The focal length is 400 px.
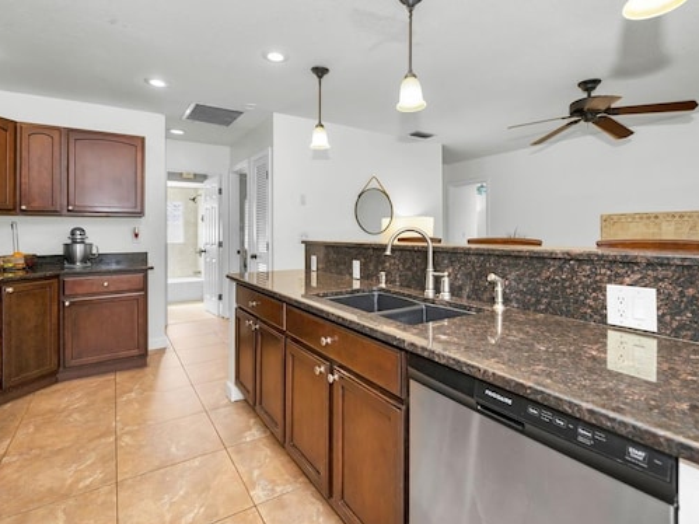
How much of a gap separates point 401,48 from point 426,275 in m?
1.69

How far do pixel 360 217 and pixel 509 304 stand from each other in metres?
3.18

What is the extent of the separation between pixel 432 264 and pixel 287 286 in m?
0.83

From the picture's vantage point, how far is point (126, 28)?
2362 mm

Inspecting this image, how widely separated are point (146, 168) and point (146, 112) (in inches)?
21.8

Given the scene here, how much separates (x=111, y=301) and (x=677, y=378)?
3.62m

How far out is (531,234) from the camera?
587 centimetres

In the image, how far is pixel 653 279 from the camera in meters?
1.19

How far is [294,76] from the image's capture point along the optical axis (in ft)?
10.2

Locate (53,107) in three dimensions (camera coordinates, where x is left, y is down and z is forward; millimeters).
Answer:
(2664, -1397, 3519)

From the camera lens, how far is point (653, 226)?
4.52 metres

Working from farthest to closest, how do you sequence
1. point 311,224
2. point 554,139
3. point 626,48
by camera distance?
point 554,139, point 311,224, point 626,48

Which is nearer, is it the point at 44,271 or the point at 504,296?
the point at 504,296

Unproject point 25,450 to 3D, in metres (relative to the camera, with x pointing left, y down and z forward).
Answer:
(1.77, 1.03, 2.18)

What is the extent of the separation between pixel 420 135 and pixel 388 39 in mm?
2522

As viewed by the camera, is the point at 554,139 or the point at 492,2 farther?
the point at 554,139

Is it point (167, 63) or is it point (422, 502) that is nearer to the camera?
point (422, 502)

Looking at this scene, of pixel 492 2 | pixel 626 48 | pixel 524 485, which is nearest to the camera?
pixel 524 485

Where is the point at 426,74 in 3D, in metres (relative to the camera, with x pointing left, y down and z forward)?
(-0.61, -1.49, 3.13)

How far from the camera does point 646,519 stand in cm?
68

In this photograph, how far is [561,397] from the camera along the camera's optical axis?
2.55 ft

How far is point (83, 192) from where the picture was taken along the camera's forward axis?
3.42m

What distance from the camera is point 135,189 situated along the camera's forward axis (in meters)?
3.63
